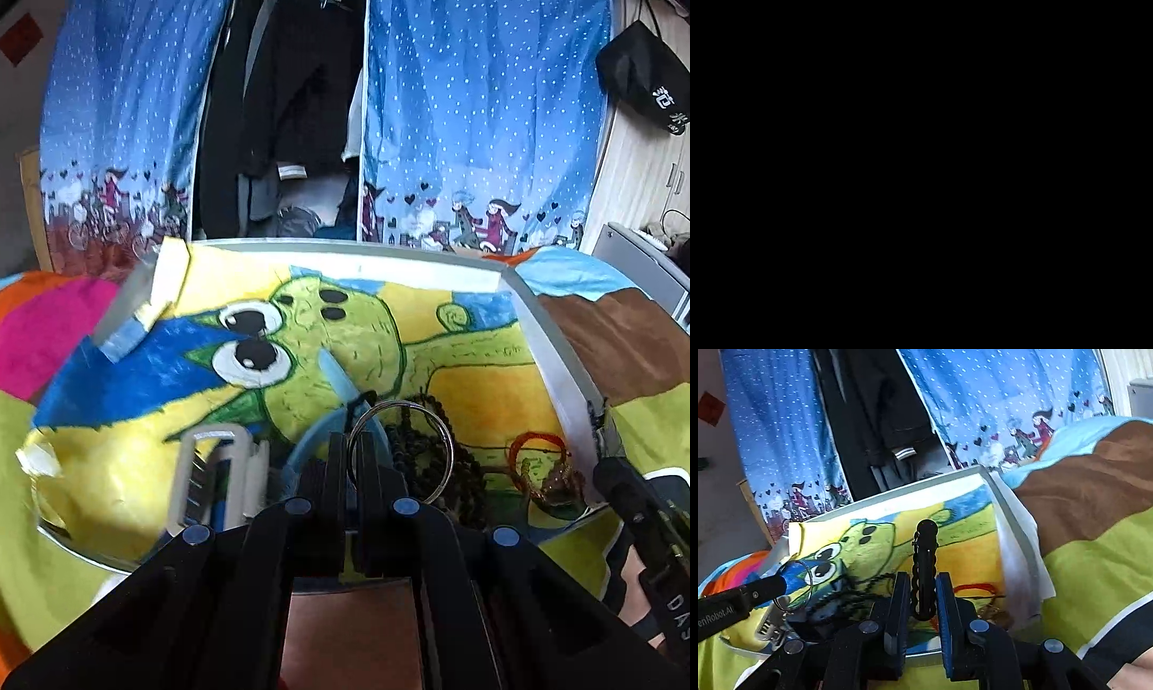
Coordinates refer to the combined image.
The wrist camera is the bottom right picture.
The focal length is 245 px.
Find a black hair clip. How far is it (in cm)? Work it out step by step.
Pixel: (925, 559)
Opposite edges: (912, 569), (936, 570)
Apparent span = √((936 − 912)² + (570 − 569)²) = 24 px
Actual span ≈ 1.2 cm
Distance from the camera = focal length × actual span ÷ apparent span = 245 × 1.2 ÷ 24 = 12.2 cm
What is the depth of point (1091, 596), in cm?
14.9
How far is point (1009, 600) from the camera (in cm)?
17.3
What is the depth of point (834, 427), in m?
0.865
